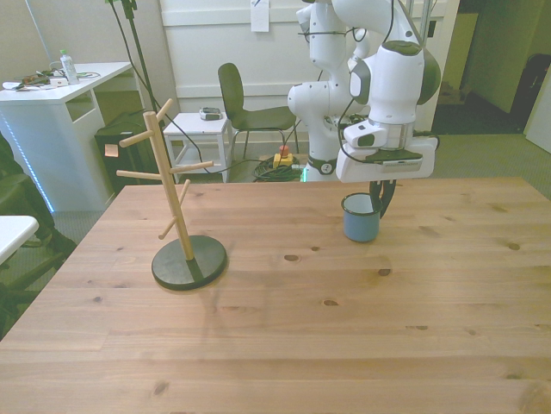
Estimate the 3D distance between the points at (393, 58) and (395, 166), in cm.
20.7
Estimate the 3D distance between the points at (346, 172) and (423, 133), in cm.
16.8
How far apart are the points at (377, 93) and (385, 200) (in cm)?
23.1
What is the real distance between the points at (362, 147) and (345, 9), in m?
0.338
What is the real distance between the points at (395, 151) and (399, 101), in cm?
9.8
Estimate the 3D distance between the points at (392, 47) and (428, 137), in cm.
19.7
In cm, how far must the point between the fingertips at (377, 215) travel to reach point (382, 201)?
4.2
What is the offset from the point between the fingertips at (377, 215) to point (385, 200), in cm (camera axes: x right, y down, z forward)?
0.7, -3.2, -3.1
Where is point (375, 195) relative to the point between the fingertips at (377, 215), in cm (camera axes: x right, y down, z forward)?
-1.6, -4.3, -3.9
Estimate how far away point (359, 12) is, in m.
0.727
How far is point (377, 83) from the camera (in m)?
0.592
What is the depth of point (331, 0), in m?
0.759
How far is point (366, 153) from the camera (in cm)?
65.0
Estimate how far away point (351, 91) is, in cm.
68.7
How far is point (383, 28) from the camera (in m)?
0.742
